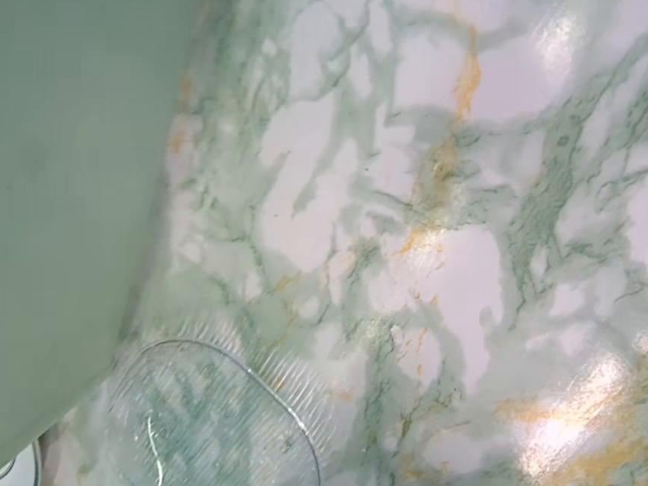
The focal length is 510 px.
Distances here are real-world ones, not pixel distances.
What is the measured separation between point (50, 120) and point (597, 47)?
221 mm

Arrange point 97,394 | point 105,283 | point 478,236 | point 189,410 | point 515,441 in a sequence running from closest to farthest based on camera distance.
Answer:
point 478,236, point 515,441, point 105,283, point 189,410, point 97,394

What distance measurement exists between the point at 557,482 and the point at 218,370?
0.674 ft

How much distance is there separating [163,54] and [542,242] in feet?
0.662

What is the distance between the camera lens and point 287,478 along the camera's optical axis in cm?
32.6

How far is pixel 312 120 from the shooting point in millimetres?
259

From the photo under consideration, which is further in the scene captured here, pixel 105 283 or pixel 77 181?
pixel 105 283

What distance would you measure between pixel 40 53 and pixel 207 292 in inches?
6.24

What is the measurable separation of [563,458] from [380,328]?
0.115 meters

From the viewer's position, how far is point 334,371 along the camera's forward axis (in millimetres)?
293

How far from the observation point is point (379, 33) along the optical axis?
0.236 meters

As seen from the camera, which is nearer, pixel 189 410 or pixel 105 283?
pixel 105 283

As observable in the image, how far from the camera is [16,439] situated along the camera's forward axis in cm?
28.0

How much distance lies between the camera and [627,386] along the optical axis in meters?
0.237

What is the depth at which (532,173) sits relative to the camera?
0.228 meters

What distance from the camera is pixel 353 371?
0.288 metres

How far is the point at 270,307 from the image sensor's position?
0.297 m

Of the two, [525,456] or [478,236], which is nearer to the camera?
[478,236]

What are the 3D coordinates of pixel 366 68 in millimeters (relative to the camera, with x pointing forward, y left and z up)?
(243, -22, 78)

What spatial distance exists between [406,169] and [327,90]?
0.177ft

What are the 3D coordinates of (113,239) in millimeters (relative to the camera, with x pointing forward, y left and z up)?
(284, 112, 1)

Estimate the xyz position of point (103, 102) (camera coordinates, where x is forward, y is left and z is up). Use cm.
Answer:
(22.5, 9.3, 5.6)

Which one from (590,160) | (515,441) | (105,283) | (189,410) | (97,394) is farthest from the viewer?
(97,394)
